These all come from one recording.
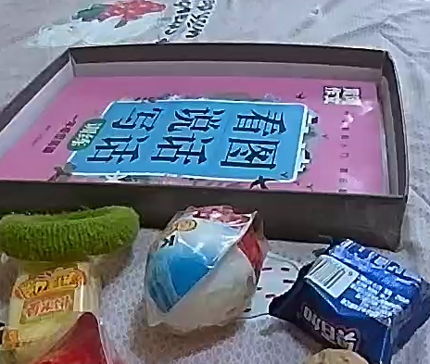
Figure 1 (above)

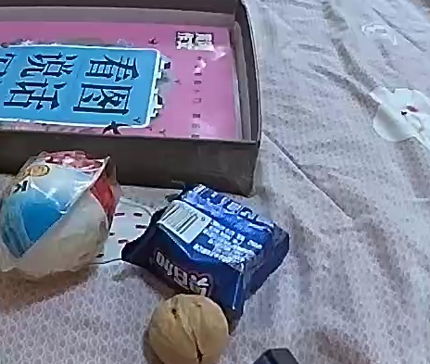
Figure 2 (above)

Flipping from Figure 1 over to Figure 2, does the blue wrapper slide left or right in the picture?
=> Left
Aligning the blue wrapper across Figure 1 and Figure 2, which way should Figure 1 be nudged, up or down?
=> Up
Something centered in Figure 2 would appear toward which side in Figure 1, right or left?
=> Right
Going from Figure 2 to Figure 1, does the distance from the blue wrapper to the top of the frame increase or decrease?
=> Increase
